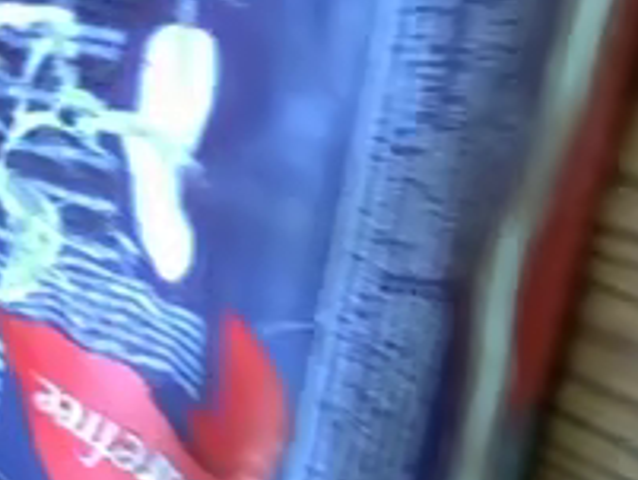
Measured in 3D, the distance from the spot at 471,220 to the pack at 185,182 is 3.4 centimetres.
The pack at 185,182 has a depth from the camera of 12.6 centimetres.
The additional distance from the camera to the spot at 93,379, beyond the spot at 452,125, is 2.4 centimetres.
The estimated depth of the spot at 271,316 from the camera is 12.0 centimetres.
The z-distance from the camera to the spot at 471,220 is 11.9 centimetres.
